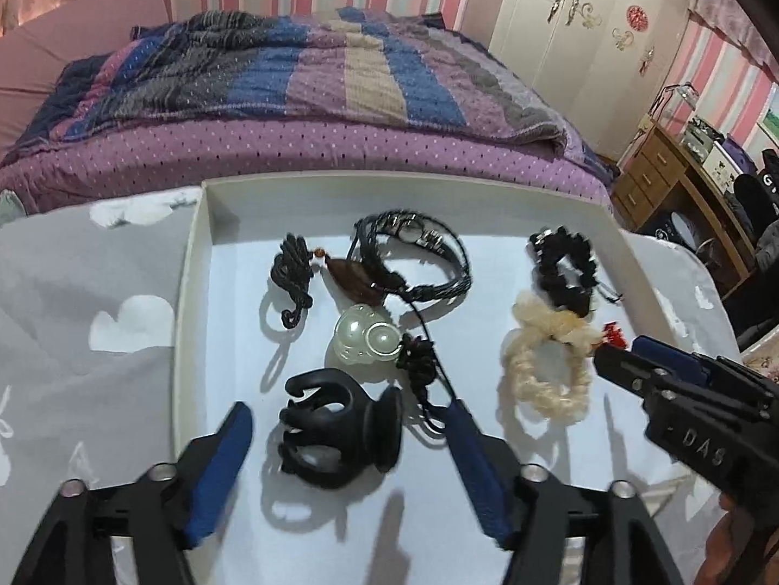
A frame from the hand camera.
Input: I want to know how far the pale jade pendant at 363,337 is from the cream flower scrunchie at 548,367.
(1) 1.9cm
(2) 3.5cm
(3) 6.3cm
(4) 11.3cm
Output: 4
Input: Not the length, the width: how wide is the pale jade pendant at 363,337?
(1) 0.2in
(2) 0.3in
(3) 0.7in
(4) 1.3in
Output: 4
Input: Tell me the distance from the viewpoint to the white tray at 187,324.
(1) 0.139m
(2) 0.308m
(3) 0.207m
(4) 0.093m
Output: 1
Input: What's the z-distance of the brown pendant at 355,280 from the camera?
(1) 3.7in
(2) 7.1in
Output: 2
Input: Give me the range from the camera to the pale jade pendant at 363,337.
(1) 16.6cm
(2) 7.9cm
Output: 1
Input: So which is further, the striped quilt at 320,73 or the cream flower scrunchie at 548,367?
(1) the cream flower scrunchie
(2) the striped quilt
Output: 2
